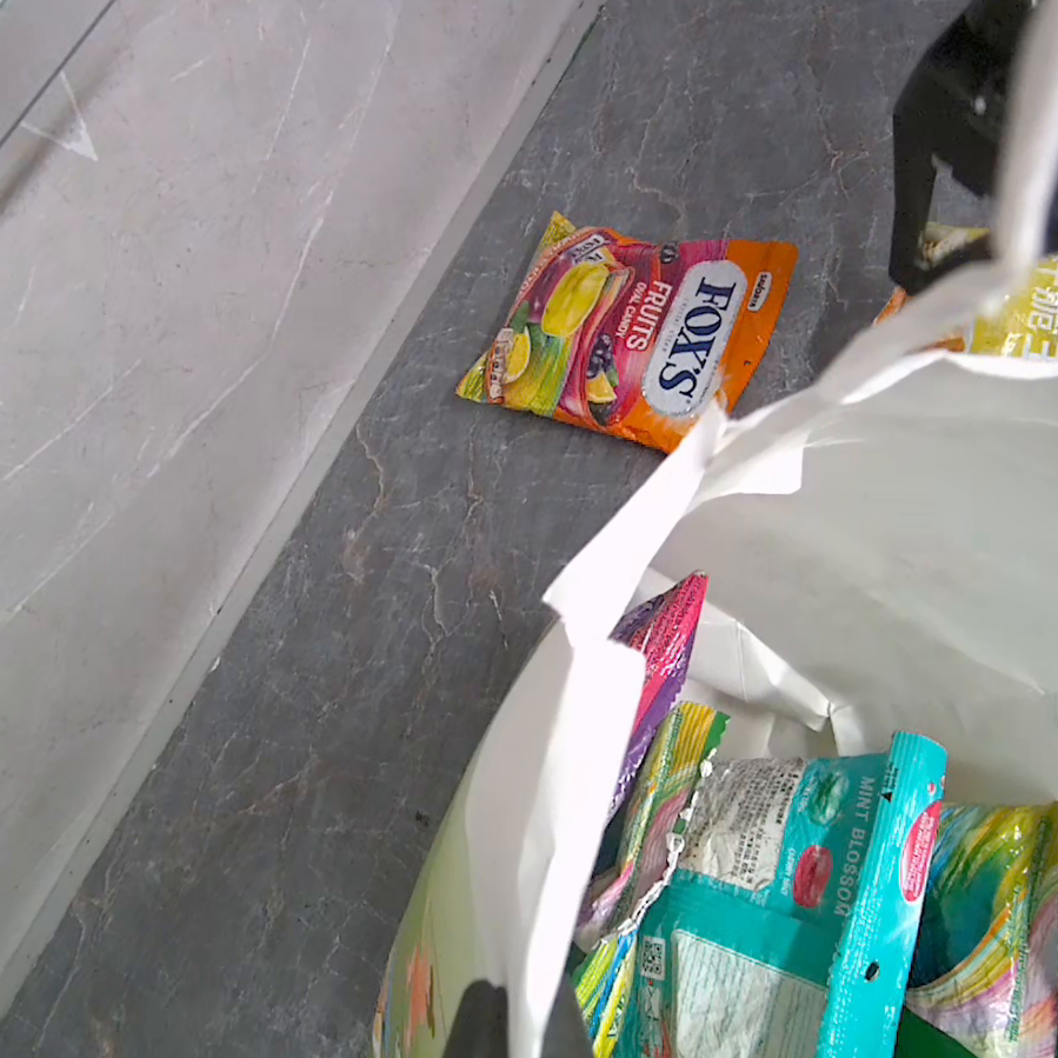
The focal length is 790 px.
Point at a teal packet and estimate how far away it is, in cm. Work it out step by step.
Position in the image: (783, 923)
Opposite edges: (637, 954), (899, 1014)
Span in the image = sqrt((899 - 637)^2 + (1014 - 954)^2) = 269 px
Actual span: about 7.5 cm
Distance = focal length * actual span / span in the image = 790 * 7.5 / 269 = 22.0 cm
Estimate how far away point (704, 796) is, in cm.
25.5
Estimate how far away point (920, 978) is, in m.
0.22
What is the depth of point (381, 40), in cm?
49.0
